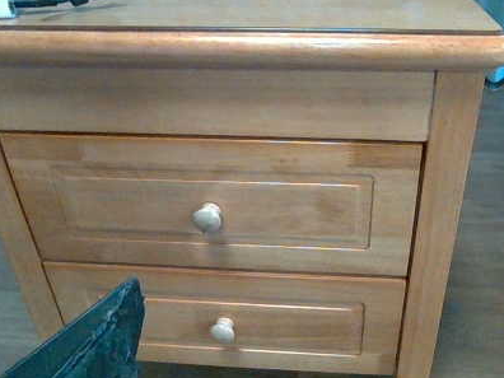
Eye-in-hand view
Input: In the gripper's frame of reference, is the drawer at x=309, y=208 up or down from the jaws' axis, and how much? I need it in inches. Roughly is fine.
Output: The gripper's vertical error to the drawer at x=309, y=208, expressed in its own frame, is 7 inches down.
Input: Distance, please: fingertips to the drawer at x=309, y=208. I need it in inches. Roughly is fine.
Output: Right now, the drawer at x=309, y=208 is 14 inches from the gripper tips.
